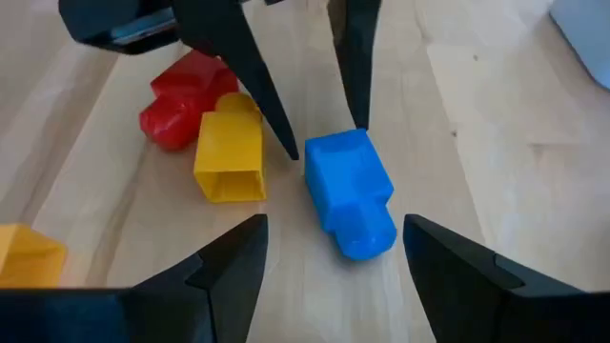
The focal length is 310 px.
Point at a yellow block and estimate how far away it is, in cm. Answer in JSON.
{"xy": [229, 148], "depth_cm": 14.8}
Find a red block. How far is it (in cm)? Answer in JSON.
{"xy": [182, 98], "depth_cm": 16.8}
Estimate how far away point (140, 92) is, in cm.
20.7
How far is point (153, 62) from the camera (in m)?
0.223
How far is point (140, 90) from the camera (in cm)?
20.8
